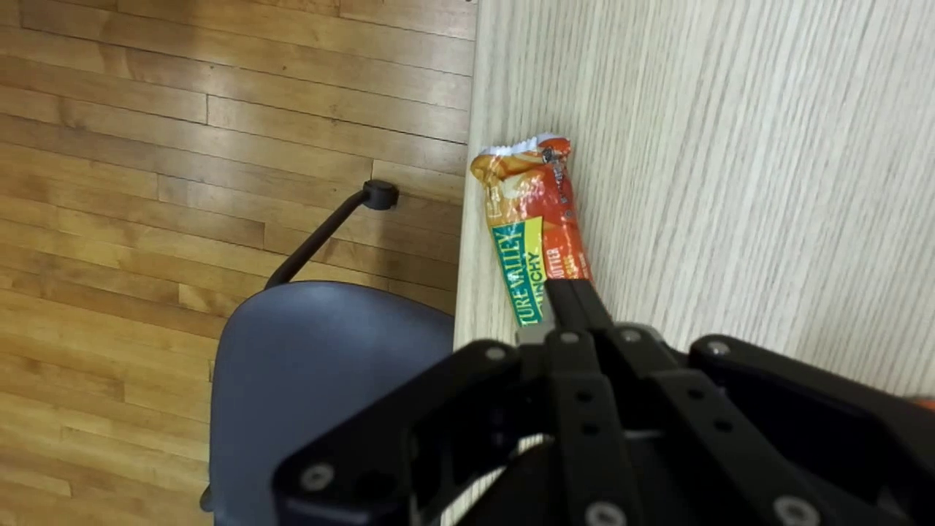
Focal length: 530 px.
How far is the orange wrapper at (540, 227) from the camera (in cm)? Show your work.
Real span ~ 3.9 cm
Edges: (493, 242), (576, 217)
Span in the image = sqrt((576 - 493)**2 + (242 - 217)**2) = 87 px
Distance from the camera = focal length * real span / span in the image = 530 * 3.9 / 87 = 23.8 cm
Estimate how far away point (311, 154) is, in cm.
102.3
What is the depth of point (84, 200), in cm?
112.9
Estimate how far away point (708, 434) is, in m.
0.085
